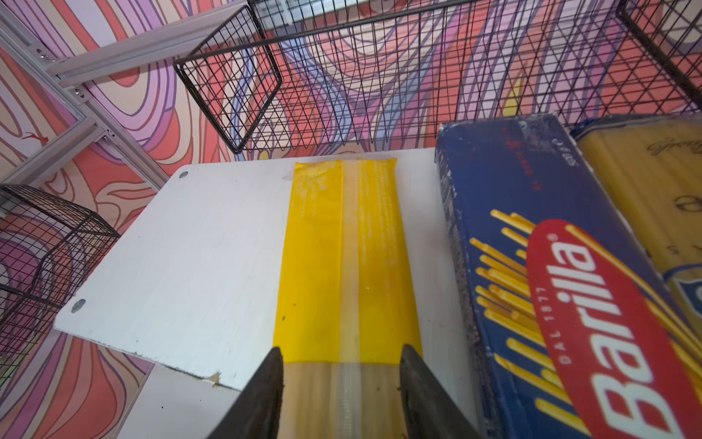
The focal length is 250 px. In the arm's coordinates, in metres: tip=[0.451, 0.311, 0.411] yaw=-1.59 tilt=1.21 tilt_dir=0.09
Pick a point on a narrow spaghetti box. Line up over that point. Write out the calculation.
Narrow spaghetti box: at (586, 349)
Going straight down, the gripper lands at: (352, 377)
Gap right in the image: about 0.085 m
Gap up in the image: about -0.002 m
Image right, in the arm's axes = (cos(yaw), sin(yaw)) = (cos(-1.59), sin(-1.59)) = (-0.019, -1.000)
Image up, in the arm's axes = (-sin(yaw), cos(yaw)) = (1.000, -0.019)
Move = gap right * image right + gap up * image up = 0.085 * (-0.019, -1.000) + (-0.002) * (1.000, -0.019) = (-0.004, -0.085) m
Goal = tip + move = (0.451, 0.311) + (-0.004, -0.085) = (0.447, 0.226) m
Length of the move = sqrt((-0.004)^2 + (-0.085)^2) = 0.085 m
Lined up already (within 0.02 m)? 0.085 >= 0.02, so no
